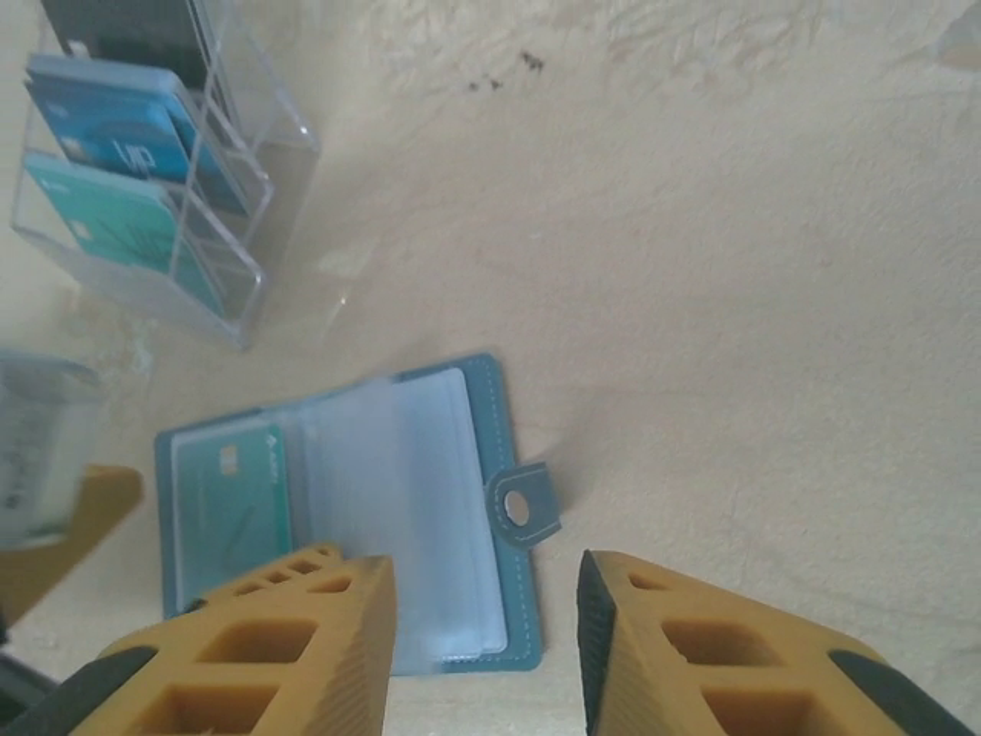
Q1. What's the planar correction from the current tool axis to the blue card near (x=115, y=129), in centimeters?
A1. 14.6 centimeters to the left, 4.9 centimeters up.

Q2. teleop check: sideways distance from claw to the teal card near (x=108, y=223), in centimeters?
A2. 16.0 centimeters to the left.

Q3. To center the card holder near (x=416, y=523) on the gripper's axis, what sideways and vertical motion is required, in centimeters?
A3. 2.7 centimeters to the left, 7.6 centimeters down.

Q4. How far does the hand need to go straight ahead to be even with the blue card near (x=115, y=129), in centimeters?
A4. ~17.7 centimeters.

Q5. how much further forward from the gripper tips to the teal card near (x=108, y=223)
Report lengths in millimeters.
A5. ~177 millimeters.

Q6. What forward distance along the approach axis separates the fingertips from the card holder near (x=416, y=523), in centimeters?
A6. ~9.9 centimeters.

